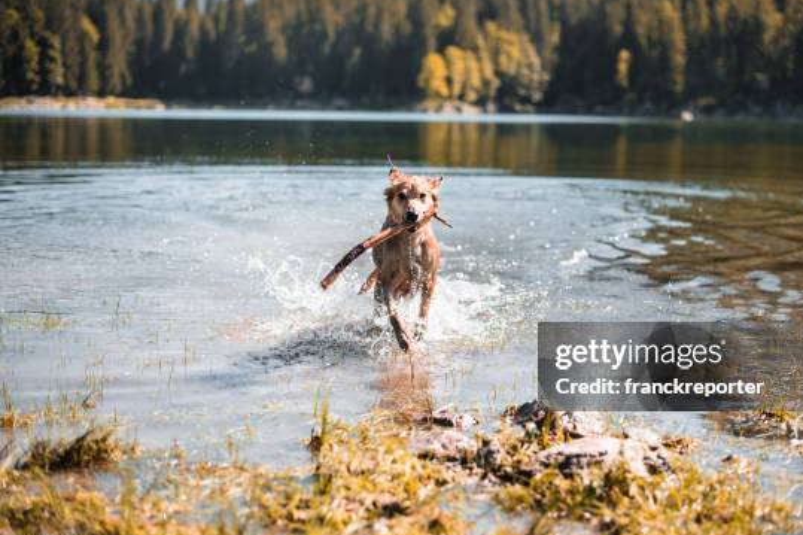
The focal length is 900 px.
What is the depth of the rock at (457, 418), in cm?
743.8
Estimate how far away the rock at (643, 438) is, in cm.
697.1
